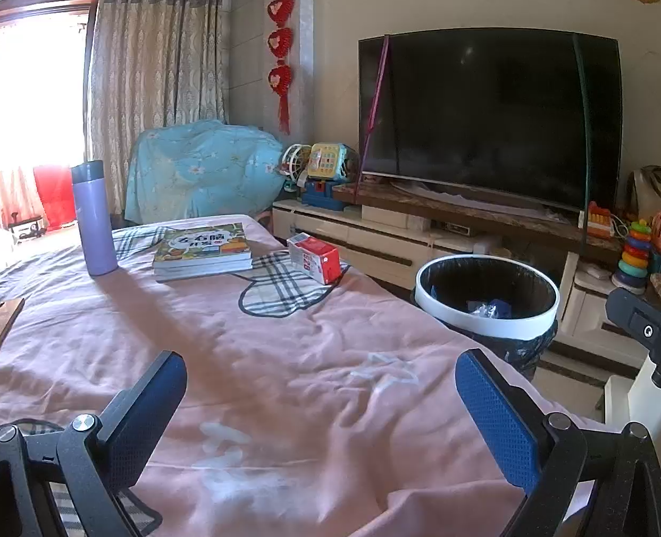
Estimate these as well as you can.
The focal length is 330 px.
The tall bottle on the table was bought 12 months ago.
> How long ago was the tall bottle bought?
12 months ago
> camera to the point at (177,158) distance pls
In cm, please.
173.2
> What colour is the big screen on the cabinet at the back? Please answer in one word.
Black
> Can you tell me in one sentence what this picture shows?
A two-fingered gripper reaches over a table draped in pink fabric in a living room, with a few objects on top and furniture behind.
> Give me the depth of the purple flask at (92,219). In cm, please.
44.4
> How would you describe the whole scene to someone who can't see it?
The view is of a home interior where gripper jaws reach in over a pink-covered surface holding a bottle, some books and a small box. Behind it are a long low cabinet with a large screen, a lined waste bin and some toys. Bright light comes through a curtained window on the left.
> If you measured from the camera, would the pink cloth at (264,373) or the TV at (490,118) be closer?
pink cloth
